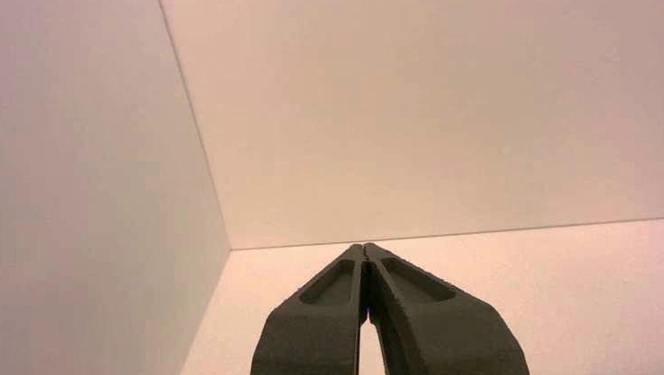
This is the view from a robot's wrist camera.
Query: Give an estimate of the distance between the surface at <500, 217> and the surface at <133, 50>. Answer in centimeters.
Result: around 57.9 centimeters
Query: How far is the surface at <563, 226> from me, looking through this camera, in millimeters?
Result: around 631 millimeters
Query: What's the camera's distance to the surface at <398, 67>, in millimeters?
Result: around 526 millimeters
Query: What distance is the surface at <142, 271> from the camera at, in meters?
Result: around 0.448 meters
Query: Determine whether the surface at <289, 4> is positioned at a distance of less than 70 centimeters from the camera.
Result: yep
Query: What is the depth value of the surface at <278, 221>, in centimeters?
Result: around 66.1 centimeters
